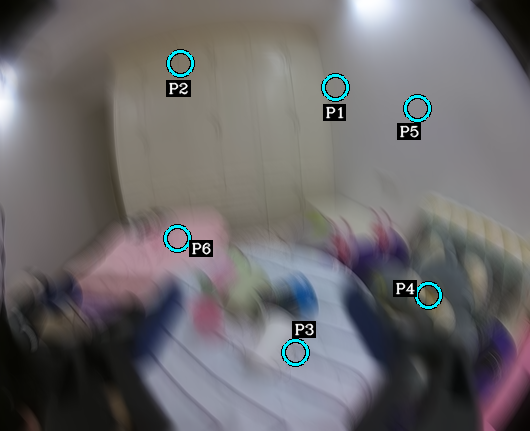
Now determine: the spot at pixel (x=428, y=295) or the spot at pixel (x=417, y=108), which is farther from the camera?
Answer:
The spot at pixel (x=417, y=108)
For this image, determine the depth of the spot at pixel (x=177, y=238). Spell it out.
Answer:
One hundred twenty-five centimetres
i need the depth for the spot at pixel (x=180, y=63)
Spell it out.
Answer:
One hundred fifty-two centimetres
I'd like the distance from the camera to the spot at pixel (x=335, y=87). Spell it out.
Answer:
One hundred sixty centimetres
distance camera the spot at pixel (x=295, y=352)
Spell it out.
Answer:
Thirty centimetres
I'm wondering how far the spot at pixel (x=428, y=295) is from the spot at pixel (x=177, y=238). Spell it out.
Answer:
One hundred thirty-seven centimetres
